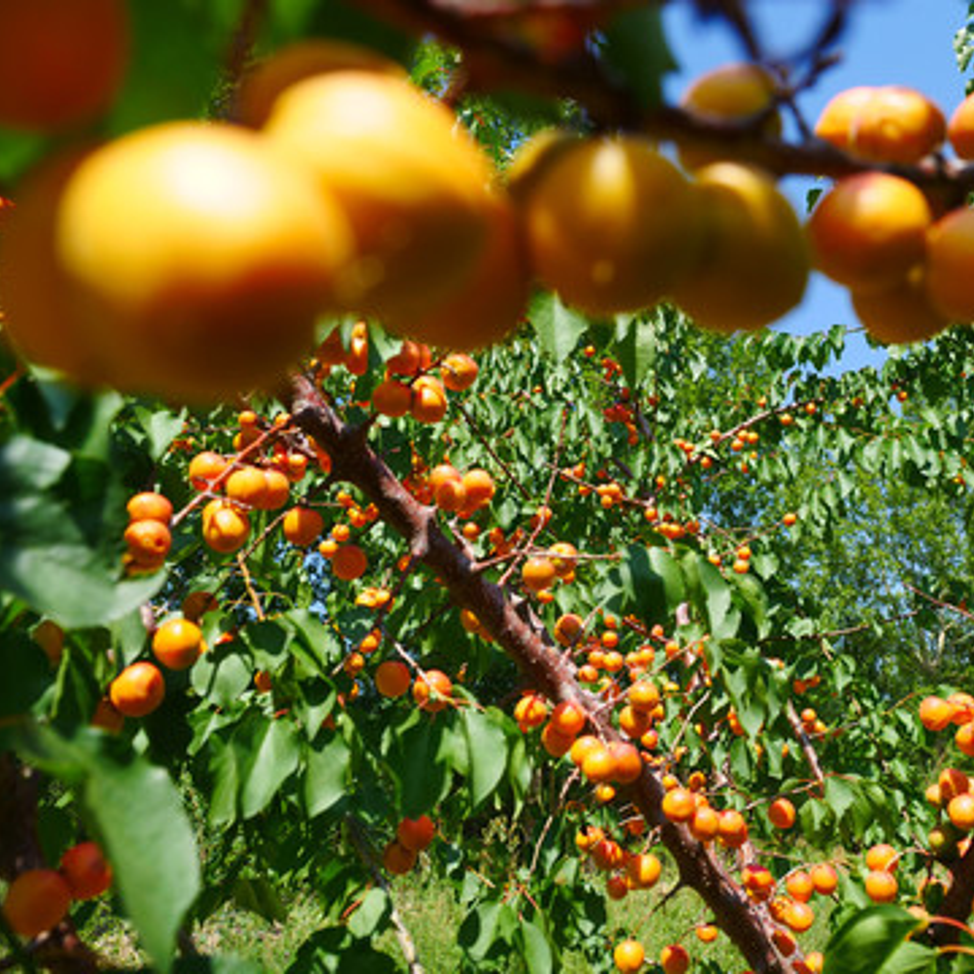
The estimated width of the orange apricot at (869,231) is 4.0 cm.
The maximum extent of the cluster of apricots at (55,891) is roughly 6.0 cm.
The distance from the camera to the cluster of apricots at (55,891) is 55.2 cm.
